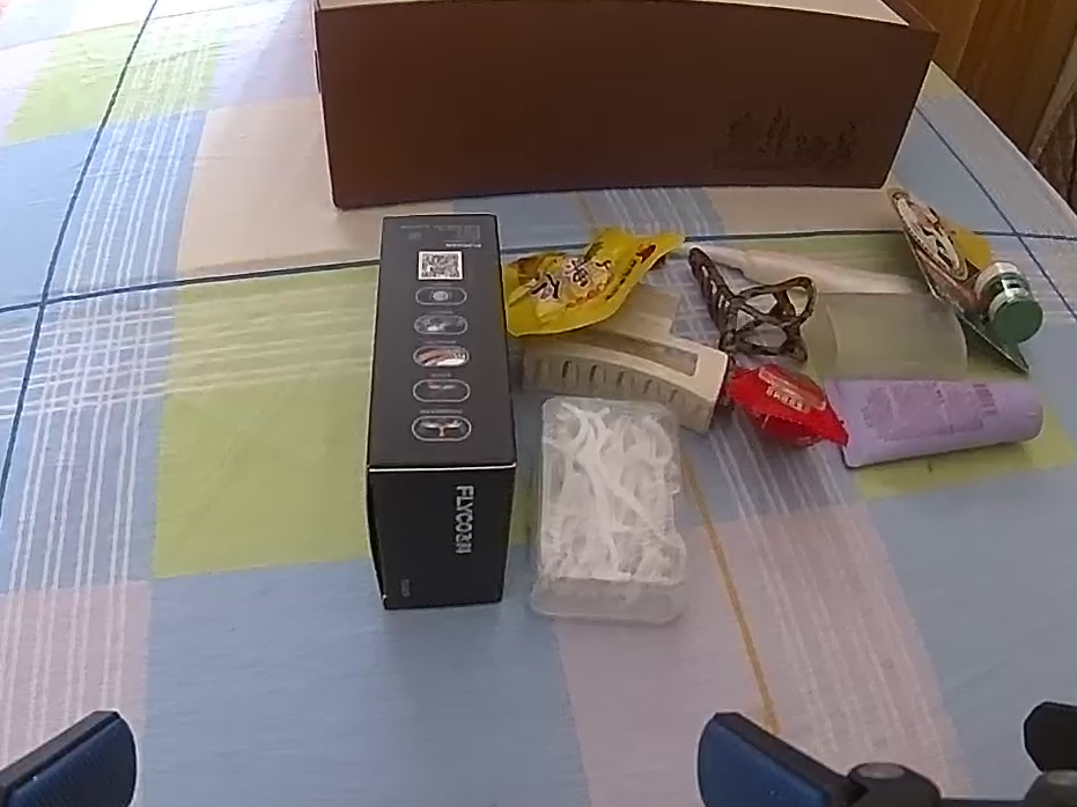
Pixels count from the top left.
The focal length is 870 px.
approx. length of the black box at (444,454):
14cm
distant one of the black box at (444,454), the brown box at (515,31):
the brown box
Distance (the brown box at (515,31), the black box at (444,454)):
24cm
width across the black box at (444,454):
4cm
